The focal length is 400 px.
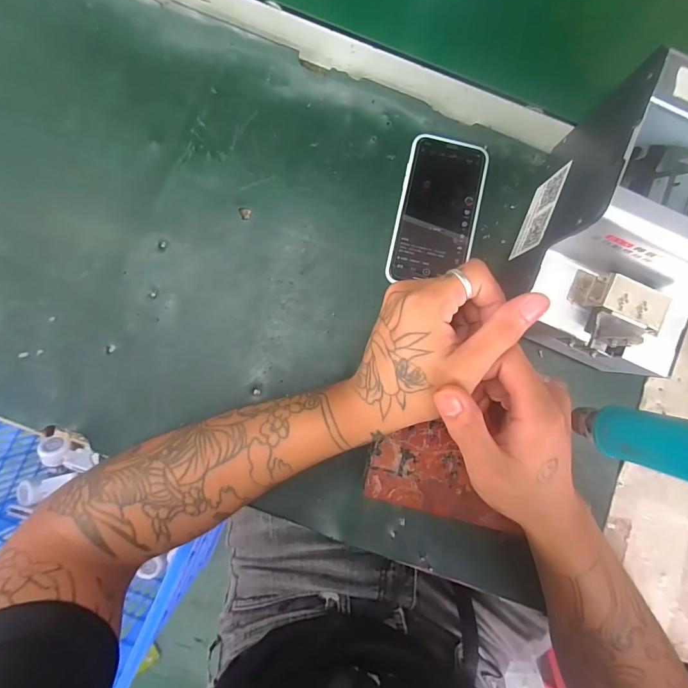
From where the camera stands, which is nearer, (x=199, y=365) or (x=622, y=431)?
(x=622, y=431)

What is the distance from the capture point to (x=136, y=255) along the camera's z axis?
0.37 meters

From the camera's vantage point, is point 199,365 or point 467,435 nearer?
point 467,435

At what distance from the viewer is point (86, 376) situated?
366mm

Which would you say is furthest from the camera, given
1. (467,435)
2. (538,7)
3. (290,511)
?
(538,7)

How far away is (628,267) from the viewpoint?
276 mm

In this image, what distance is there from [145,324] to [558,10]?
693mm

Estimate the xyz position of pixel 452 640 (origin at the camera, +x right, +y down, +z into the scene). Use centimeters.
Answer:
(12.5, 33.3, 46.9)

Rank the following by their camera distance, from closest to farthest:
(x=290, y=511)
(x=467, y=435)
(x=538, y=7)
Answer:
(x=467, y=435), (x=290, y=511), (x=538, y=7)

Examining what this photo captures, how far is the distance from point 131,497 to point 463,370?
9.28 inches

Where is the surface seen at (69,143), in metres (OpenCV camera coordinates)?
(-0.250, -0.186, 0.372)

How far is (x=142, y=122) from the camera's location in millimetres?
373

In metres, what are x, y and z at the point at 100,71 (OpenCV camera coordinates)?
(-0.227, -0.257, 0.373)

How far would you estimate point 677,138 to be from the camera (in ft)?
0.80

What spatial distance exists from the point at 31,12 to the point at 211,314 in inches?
13.19

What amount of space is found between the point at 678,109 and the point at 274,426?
332 mm

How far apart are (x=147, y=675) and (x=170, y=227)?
1175 millimetres

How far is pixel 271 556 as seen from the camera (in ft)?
1.62

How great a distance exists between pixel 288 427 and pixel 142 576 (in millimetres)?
867

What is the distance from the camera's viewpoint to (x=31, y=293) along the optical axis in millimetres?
369

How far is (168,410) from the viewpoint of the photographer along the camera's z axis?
14.40 inches

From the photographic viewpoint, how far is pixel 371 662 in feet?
1.24

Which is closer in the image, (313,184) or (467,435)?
(467,435)
